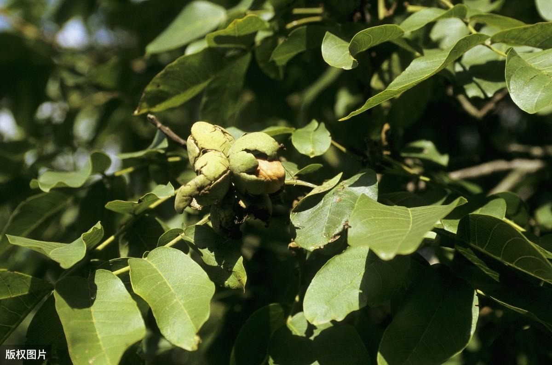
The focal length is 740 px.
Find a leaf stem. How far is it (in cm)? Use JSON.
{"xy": [303, 21], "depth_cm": 64.9}
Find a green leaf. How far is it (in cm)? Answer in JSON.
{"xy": [421, 71], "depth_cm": 49.9}
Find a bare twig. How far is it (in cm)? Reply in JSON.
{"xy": [499, 167], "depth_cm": 74.9}
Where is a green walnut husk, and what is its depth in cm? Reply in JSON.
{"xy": [206, 181], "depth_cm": 47.5}
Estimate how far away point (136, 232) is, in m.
0.57
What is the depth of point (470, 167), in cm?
77.0
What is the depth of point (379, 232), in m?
0.43
